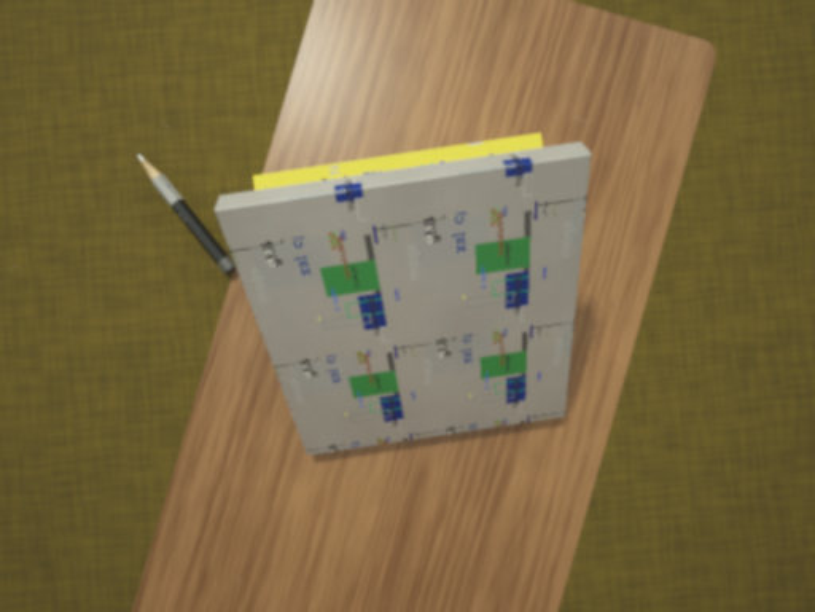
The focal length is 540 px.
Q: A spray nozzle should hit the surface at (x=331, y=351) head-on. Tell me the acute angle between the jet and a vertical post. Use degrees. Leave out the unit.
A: 39
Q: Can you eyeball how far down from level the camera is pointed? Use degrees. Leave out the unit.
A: 89
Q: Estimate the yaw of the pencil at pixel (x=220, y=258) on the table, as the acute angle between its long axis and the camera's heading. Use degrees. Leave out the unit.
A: 39
